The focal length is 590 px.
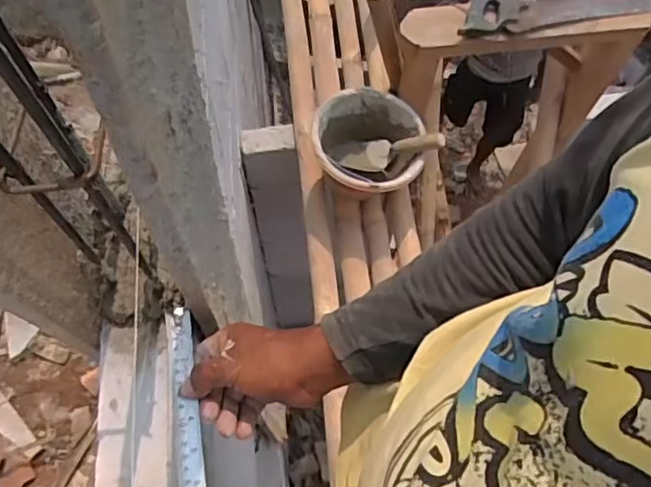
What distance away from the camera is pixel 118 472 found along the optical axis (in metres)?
0.490

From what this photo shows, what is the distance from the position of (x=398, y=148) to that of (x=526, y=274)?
0.984 metres

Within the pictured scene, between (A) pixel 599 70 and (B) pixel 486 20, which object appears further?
(A) pixel 599 70

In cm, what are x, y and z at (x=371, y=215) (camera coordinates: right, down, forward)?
(11.4, -7.1, 147.3)

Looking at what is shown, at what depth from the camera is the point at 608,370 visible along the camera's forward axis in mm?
189

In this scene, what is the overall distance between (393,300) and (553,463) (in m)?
0.237

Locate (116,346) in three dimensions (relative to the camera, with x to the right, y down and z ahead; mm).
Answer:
(-191, 94, 530)

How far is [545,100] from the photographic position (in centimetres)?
166.0

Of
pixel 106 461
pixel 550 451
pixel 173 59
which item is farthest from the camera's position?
pixel 106 461

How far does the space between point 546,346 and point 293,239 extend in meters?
2.344

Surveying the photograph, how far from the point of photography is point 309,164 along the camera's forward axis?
4.870ft

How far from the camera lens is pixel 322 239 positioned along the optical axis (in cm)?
140.3

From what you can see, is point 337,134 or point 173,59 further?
point 337,134

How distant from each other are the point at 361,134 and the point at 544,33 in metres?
0.462

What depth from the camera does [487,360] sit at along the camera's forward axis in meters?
0.296

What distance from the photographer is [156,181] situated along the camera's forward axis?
1.073 feet

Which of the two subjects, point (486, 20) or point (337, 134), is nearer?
point (486, 20)

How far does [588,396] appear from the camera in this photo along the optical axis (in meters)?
0.195

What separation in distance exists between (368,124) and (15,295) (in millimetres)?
1124

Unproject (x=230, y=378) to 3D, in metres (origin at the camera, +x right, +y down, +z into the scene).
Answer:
(-0.075, 0.107, 0.464)

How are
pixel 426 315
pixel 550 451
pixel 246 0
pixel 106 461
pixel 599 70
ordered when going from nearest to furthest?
pixel 550 451 → pixel 426 315 → pixel 106 461 → pixel 599 70 → pixel 246 0

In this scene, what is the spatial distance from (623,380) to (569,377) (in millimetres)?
24

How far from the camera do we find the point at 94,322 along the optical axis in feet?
1.818
